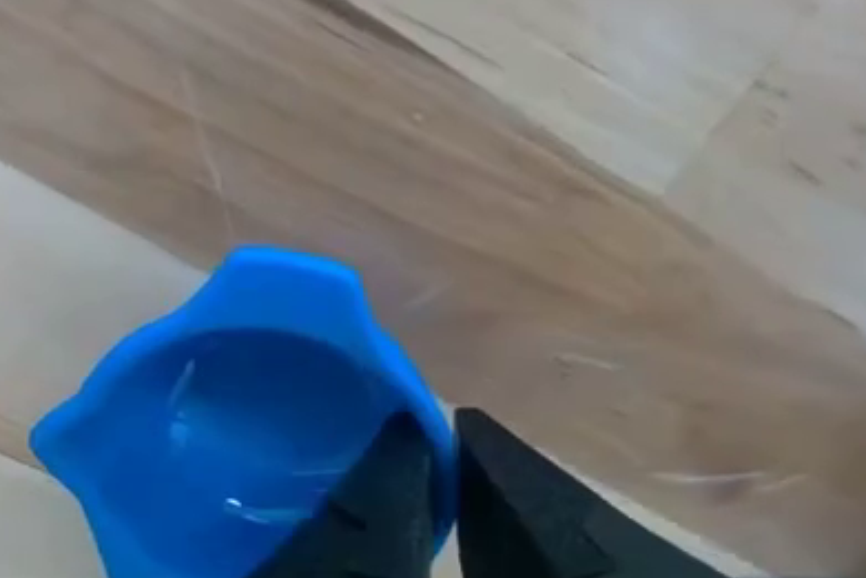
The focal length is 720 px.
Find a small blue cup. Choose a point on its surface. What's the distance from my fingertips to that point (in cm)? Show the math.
Where the fingertips would meet: at (447, 439), depth ≈ 10.9 cm
Small blue cup: at (218, 424), depth ≈ 11.7 cm
Forward = object depth - fingertip depth = 11.7 - 10.9 = 0.8 cm
Right of the fingertips ≈ -3.7 cm
Down from the fingertips ≈ -0.1 cm
Straight-line distance = sqrt(forward^2 + right^2 + down^2) = sqrt(0.8^2 + (-3.7)^2 + (-0.1)^2) = 3.8 cm
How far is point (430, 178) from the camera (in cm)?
10.2
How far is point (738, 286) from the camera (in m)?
0.11
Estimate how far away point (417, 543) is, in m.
0.07
